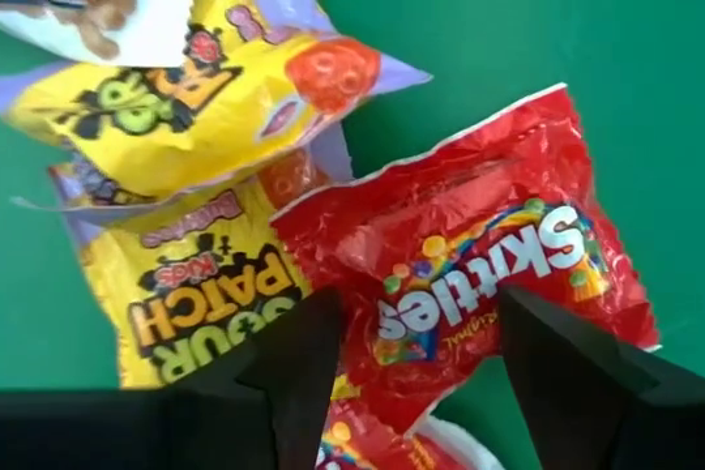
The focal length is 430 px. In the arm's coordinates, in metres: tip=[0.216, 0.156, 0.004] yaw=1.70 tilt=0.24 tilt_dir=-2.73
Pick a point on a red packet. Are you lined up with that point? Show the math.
Red packet: at (477, 216)
Where the gripper would land: (423, 305)
Gap right in the image ≈ 0.012 m
Gap up in the image ≈ 0.024 m
Image right, in the arm's axes = (cos(yaw), sin(yaw)) = (cos(1.70), sin(1.70)) = (-0.129, 0.992)
Image up, in the arm's axes = (-sin(yaw), cos(yaw)) = (-0.992, -0.129)
Move = gap right × image right + gap up × image up = 0.012 × (-0.129, 0.992) + 0.024 × (-0.992, -0.129) = (-0.025, 0.009) m
Goal = tip + move = (0.216, 0.156) + (-0.025, 0.009) = (0.191, 0.165) m
Length of the move = √((-0.025)² + 0.009²) = 0.027 m
Lined up (within 0.02 m)? 0.027 ≥ 0.02, so no
